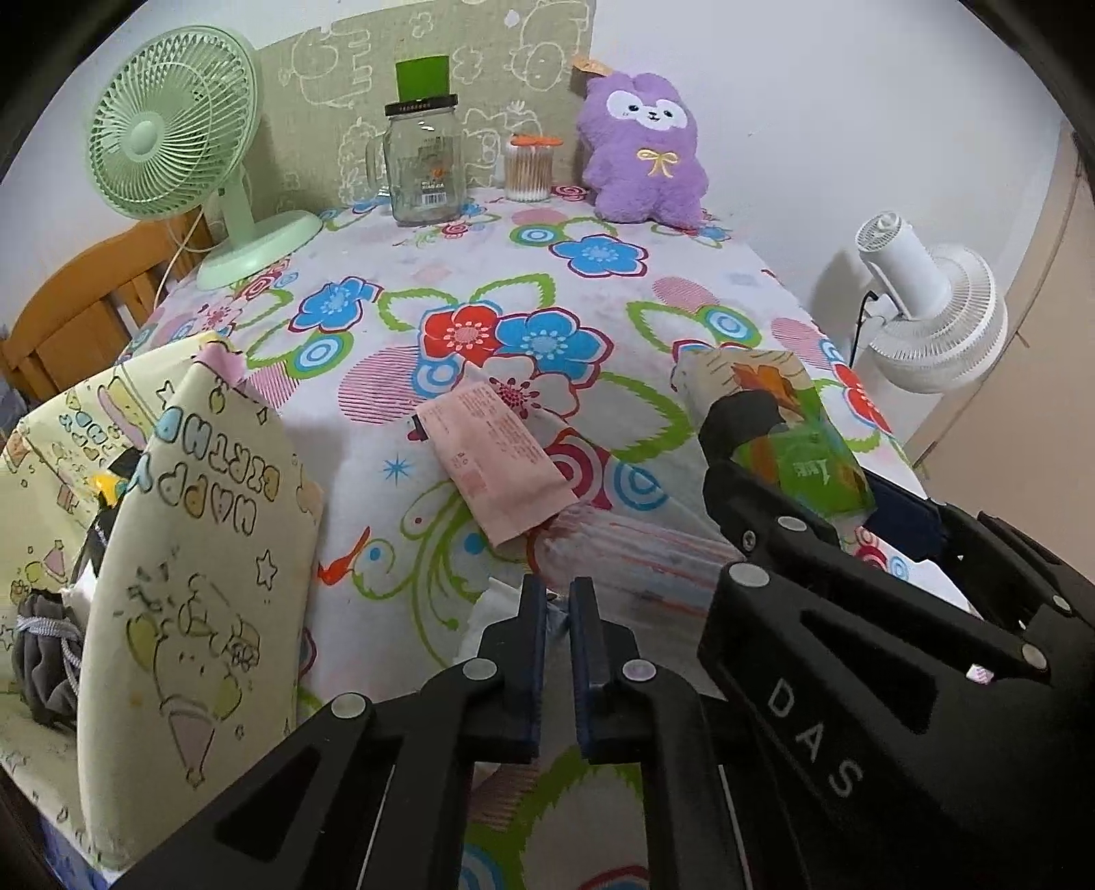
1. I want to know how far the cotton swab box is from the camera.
36.9 cm
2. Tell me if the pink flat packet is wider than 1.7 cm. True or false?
true
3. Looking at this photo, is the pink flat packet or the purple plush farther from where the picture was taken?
the purple plush
